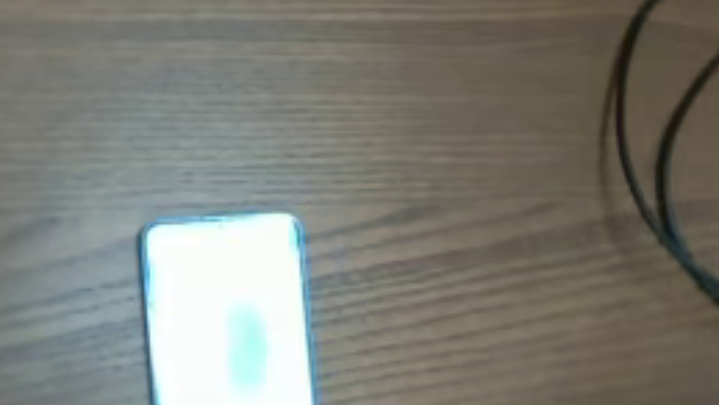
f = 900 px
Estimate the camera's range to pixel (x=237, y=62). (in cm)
about 44.0 cm
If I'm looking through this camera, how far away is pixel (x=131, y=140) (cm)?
about 41.4 cm
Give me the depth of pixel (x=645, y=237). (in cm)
about 50.8 cm
